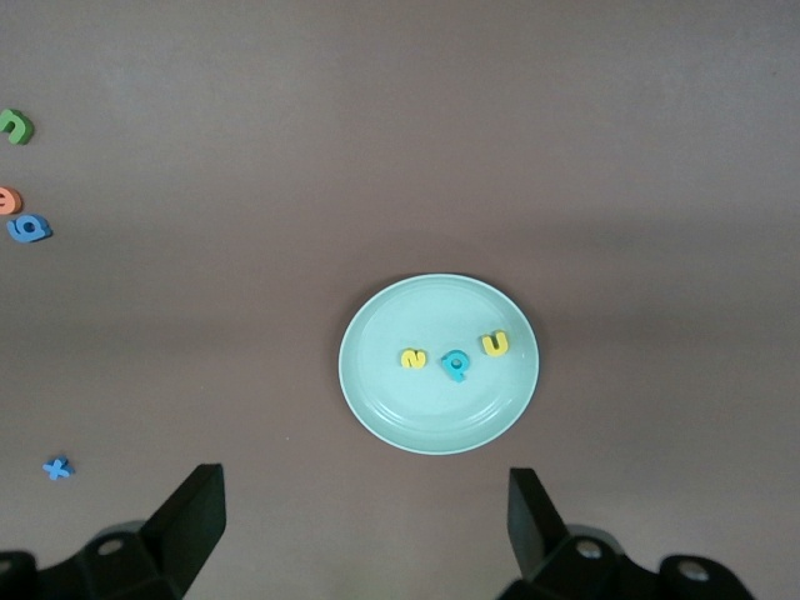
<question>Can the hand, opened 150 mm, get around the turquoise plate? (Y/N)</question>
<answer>N</answer>
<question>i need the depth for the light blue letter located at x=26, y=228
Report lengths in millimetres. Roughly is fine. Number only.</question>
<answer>465</answer>
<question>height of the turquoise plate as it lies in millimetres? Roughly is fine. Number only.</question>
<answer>20</answer>
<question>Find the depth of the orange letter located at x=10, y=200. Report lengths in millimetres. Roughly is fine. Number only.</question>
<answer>453</answer>
